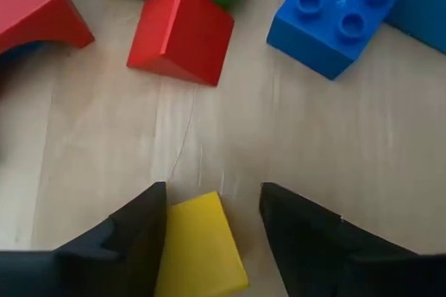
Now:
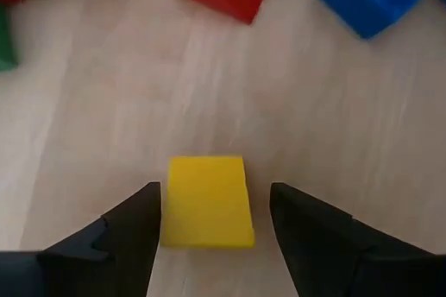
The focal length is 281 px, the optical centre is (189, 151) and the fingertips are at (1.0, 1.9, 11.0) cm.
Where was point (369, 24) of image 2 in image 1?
[333, 67]
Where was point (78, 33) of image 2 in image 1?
[51, 124]
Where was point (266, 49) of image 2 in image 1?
[237, 107]
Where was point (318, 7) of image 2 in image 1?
[281, 59]
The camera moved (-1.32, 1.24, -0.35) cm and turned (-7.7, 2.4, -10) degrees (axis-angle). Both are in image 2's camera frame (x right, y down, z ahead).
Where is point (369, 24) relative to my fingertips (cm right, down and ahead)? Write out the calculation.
Same point in image 1: (333, 67)
Lens distortion: small
Without the rotation = (333, 67) rotated by (7.7, -2.4, 10) degrees = (340, 53)
Parallax in x = 340 - 369 = -29 px
Pixels from centre = 340 - 189 = 151 px
Depth = (focal length × move right - pixels from centre × move ahead) / parallax = (281 × (-1.32) - 151 × (-0.35)) / (-29) = (-370.92 - (-52.85)) / (-29) = -318.07 / (-29) = 11.0 cm
Right of the camera ≈ 7.2 cm
Down from the camera ≈ -5.0 cm
Offset = (right, down, depth) - fingertips = (7.2, -5.0, 11.0) - (1.0, 1.9, 11.0) = (6.2, -6.9, 0.0) cm
Between the fingers? no
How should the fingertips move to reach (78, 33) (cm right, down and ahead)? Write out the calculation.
Same point in image 1: (51, 124)
Lens distortion: small
Without the rotation = (51, 124) rotated by (7.7, -2.4, 10) degrees = (42, 58)
Parallax in x = 42 - 78 = -36 px
Pixels from centre = 42 - 189 = -147 px
Depth = (focal length × move right - pixels from centre × move ahead) / parallax = (281 × (-1.32) - (-147) × (-0.35)) / (-36) = (-370.92 - 51.45) / (-36) = -422.37 / (-36) = 11.7 cm
Right of the camera = (x - centre x) × depth / focal length = (78 - 189) × 11.7 / 281 = -4.6 cm
Down from the camera = (y - centre y) × depth / focal length = (33 - 151) × 11.7 / 281 = -4.9 cm
Offset = (right, down, depth) - fingertips = (-4.6, -4.9, 11.7) - (1.0, 1.9, 11.0) = (-5.6, -6.8, 0.7) cm
Between the fingers? no
